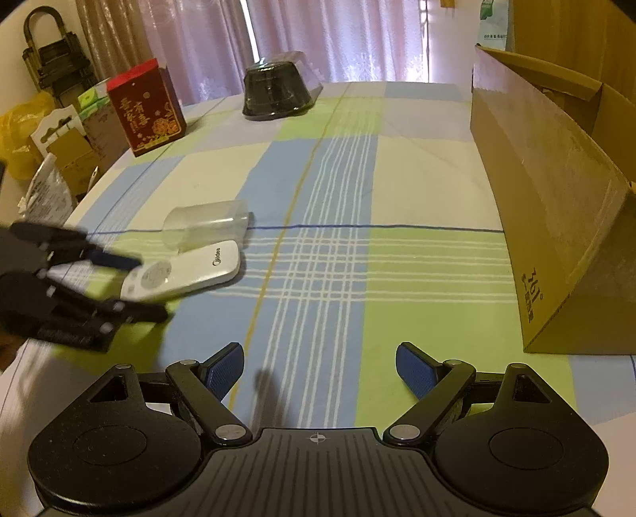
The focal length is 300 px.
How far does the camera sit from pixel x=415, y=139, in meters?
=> 0.333 meters.
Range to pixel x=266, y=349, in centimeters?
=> 18.6 centimeters.
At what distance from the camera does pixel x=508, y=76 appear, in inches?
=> 6.4 inches.
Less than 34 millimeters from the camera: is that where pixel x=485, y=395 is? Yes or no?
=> No.
